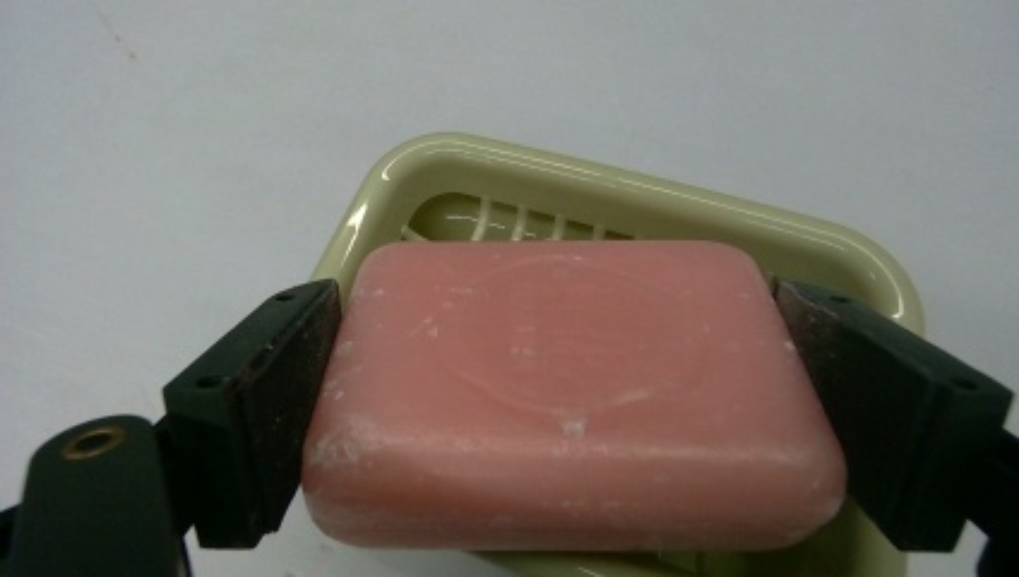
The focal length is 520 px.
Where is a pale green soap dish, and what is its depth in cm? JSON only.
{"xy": [462, 186], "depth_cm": 13.3}
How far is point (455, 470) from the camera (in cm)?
6.6
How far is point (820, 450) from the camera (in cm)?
6.8
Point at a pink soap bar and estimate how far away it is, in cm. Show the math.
Pixel: (568, 407)
Opposite edges: (323, 395), (813, 395)
Apparent size = 813 − 323 = 490 px
Real size ≈ 7.0 cm
Distance from the camera = focal length × real size / apparent size = 520 × 7.0 / 490 = 7.4 cm
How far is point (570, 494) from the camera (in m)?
0.066
